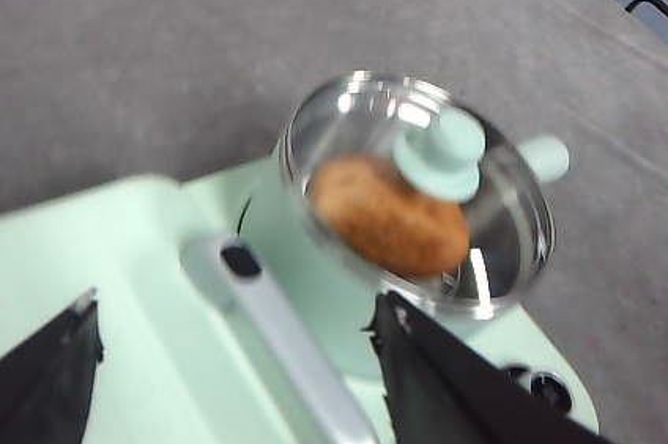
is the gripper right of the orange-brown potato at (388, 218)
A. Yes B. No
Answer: B. No
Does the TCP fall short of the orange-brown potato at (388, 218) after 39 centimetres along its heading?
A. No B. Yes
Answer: A. No
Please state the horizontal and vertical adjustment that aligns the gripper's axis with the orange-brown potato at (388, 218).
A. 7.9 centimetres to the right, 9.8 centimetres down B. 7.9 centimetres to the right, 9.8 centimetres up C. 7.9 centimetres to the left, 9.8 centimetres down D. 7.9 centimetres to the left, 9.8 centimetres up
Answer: A. 7.9 centimetres to the right, 9.8 centimetres down
